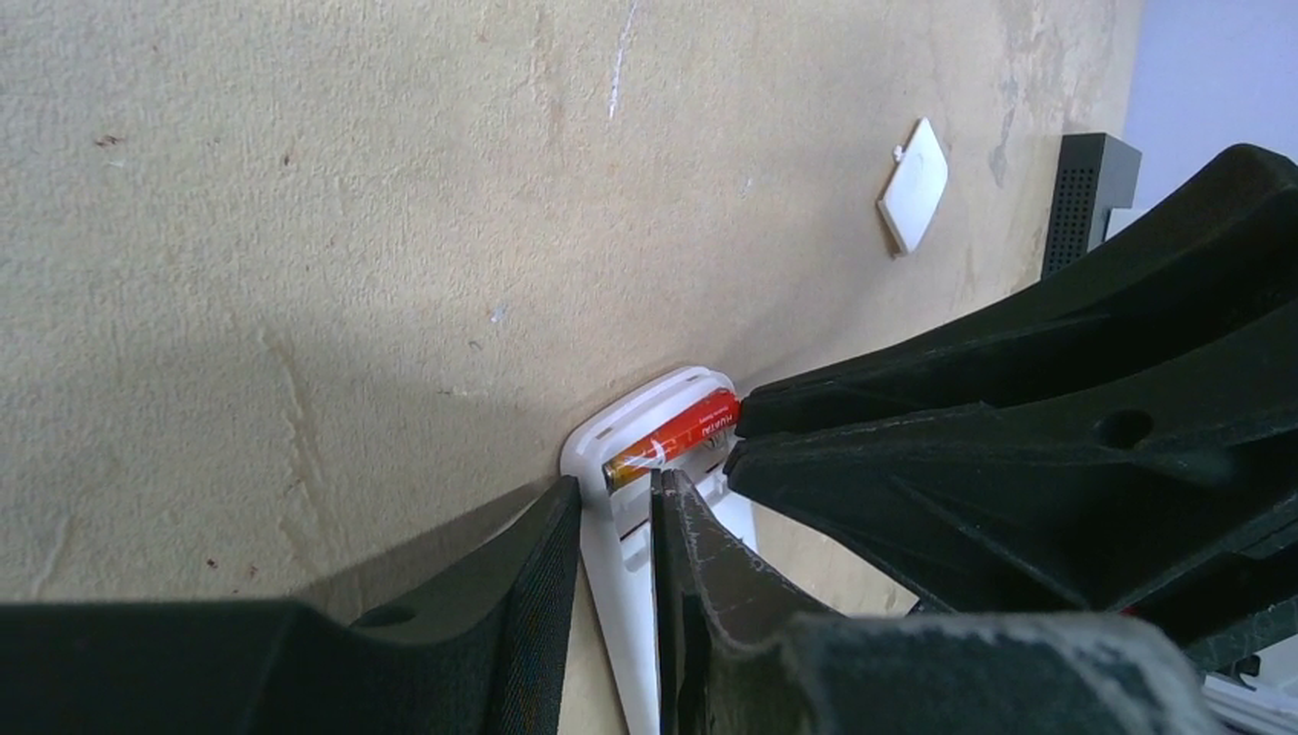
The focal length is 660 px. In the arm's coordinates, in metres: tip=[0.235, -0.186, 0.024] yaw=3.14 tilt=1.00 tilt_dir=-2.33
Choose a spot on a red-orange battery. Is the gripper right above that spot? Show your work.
Red-orange battery: at (709, 417)
Going straight down, the gripper lands at: (609, 476)
Gap right in the picture ≈ 0.032 m
Gap up in the picture ≈ 0.009 m
Picture right, in the arm's axes = (cos(yaw), sin(yaw)) = (cos(3.14), sin(3.14)) = (-1.000, 0.002)
Picture up, in the arm's axes = (-sin(yaw), cos(yaw)) = (-0.002, -1.000)
Move = gap right × picture right + gap up × picture up = 0.032 × (-1.000, 0.002) + 0.009 × (-0.002, -1.000) = (-0.032, -0.009) m
Goal = tip + move = (0.235, -0.186) + (-0.032, -0.009) = (0.203, -0.195) m
Length of the move = √((-0.032)² + (-0.009)²) = 0.033 m
Lined up (within 0.02 m)? 0.033 ≥ 0.02, so no
